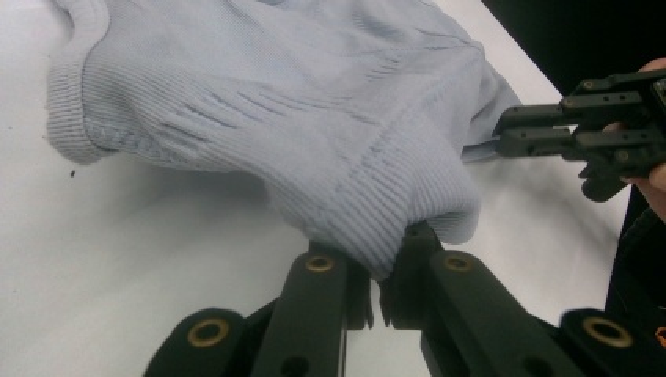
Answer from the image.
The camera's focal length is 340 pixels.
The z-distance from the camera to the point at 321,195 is 0.084 metres.
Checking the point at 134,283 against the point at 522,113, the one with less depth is the point at 134,283.
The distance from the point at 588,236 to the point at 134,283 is 0.373 metres.
